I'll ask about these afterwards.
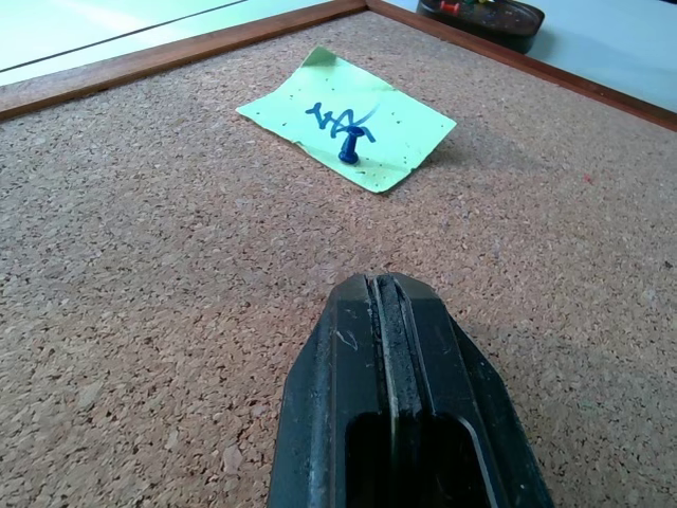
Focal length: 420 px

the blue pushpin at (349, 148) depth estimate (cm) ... 15.5
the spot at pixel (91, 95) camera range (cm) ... 16.2
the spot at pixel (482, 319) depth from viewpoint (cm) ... 11.5
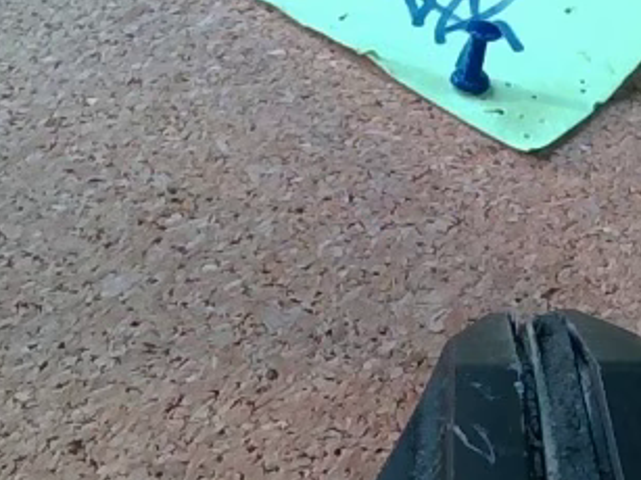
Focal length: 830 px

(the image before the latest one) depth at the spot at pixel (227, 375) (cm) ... 9.4
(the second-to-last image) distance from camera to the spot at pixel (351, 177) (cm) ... 14.9
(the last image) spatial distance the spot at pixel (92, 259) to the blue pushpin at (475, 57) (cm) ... 7.7
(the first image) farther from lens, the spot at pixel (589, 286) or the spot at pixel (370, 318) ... spot at pixel (589, 286)
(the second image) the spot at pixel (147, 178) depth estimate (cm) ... 13.5
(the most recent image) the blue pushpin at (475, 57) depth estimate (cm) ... 15.3
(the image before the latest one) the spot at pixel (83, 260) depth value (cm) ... 10.9
